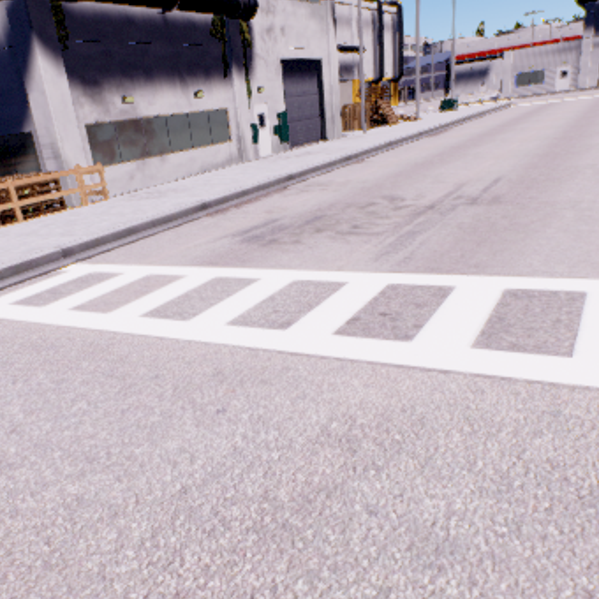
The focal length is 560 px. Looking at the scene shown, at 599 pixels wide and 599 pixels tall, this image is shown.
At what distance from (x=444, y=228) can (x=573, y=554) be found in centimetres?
808

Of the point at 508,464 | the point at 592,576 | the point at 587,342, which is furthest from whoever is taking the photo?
the point at 587,342

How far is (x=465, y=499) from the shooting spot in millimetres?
3373

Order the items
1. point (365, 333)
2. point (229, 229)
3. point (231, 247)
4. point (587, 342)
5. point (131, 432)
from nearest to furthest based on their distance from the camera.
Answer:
point (131, 432)
point (587, 342)
point (365, 333)
point (231, 247)
point (229, 229)

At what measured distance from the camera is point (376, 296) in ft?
23.6

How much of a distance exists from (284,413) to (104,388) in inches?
76.2

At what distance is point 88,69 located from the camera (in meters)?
19.8

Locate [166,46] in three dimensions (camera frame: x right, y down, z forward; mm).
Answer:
(-5375, -9851, 23272)

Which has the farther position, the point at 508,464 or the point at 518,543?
the point at 508,464

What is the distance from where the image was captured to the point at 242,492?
3.57 m

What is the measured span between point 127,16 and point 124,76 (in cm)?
208

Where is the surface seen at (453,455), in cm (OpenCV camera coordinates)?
(103, 107, 382)

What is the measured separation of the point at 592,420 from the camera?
4.12m

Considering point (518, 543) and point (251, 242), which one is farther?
point (251, 242)

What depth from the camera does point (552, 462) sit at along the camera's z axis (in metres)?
3.67

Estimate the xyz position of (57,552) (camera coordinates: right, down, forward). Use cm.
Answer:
(-146, 153, 312)

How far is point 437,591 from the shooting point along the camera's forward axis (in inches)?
107

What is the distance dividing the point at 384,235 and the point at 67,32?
14.4 metres

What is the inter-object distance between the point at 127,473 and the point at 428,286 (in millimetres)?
4747

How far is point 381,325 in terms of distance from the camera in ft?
20.6

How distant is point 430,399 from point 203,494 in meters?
2.02

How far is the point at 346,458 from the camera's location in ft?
12.7

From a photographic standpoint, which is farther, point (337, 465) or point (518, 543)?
point (337, 465)
